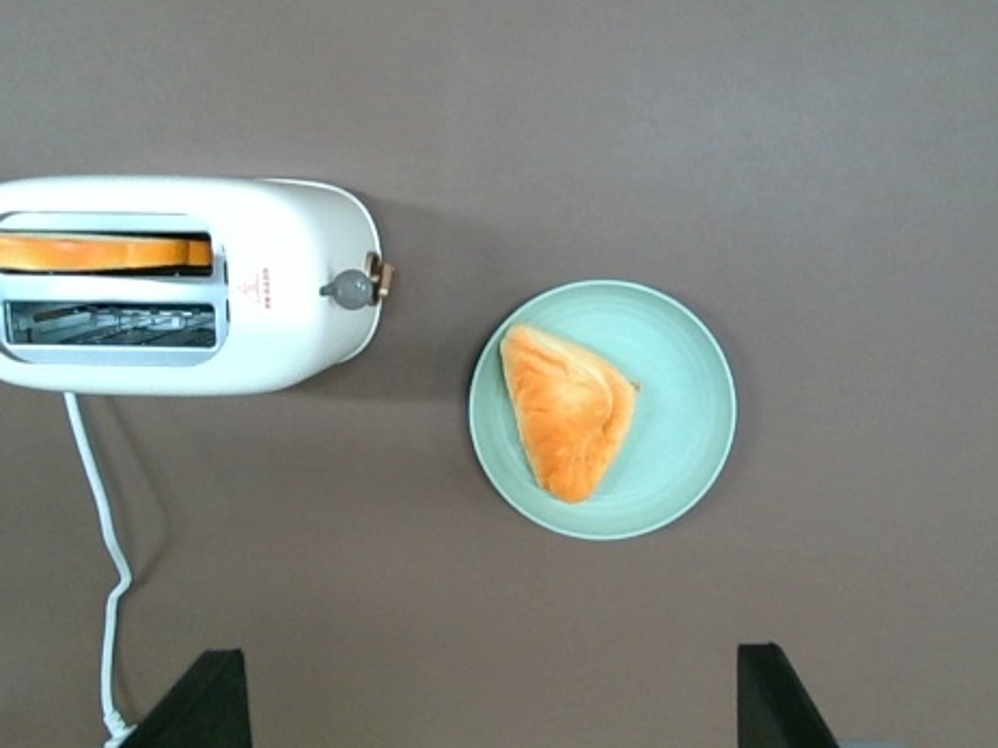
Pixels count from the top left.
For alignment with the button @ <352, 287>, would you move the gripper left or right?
left
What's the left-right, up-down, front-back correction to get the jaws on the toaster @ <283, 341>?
left 15.2 cm, up 1.7 cm, forward 34.3 cm
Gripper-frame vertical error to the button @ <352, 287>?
up 4.8 cm
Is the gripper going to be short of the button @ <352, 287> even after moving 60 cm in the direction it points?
no
